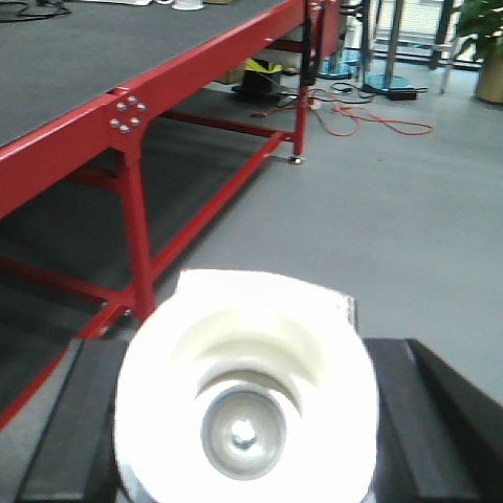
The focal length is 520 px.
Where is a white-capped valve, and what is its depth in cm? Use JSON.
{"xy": [245, 398], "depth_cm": 11.5}
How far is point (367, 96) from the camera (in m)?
3.476
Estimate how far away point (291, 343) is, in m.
0.117
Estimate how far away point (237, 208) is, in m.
2.272
